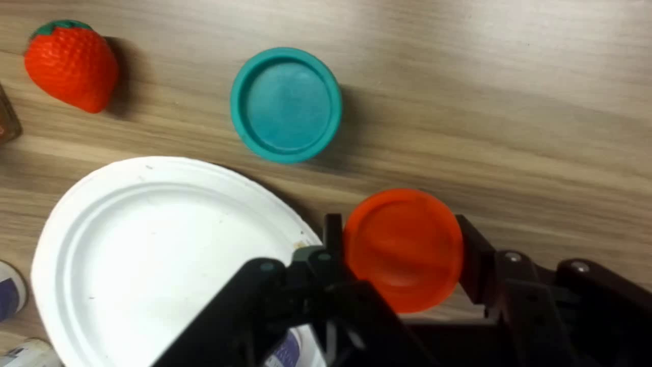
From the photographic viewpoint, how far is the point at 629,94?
19.0 cm

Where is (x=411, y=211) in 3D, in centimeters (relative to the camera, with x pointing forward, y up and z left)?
(15.1, -1.0, -3.4)

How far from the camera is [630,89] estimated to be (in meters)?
0.19

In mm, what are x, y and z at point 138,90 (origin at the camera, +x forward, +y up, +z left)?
(233, 59, 118)

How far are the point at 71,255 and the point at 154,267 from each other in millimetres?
55

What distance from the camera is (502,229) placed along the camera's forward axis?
21.7 centimetres

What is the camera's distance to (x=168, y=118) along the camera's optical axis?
0.23 meters

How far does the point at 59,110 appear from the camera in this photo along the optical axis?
245 millimetres

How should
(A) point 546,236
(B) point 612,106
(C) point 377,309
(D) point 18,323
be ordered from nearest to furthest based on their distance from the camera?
(C) point 377,309 < (B) point 612,106 < (A) point 546,236 < (D) point 18,323

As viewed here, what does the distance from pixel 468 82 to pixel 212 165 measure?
149 mm

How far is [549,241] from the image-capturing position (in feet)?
0.70

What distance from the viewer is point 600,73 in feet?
0.62

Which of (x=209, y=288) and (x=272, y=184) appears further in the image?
(x=209, y=288)

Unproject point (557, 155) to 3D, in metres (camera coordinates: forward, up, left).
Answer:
(0.203, 0.016, -0.124)

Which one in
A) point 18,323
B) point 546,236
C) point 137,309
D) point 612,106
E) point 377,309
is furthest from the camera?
point 18,323

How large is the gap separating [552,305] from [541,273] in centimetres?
3.7

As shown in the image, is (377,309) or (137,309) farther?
(137,309)

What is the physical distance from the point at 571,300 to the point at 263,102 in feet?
0.46

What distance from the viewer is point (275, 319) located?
11.5 cm

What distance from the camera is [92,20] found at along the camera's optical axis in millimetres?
228

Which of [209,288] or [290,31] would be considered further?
[209,288]

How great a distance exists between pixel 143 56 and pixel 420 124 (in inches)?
6.75

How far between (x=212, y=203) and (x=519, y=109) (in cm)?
18.7
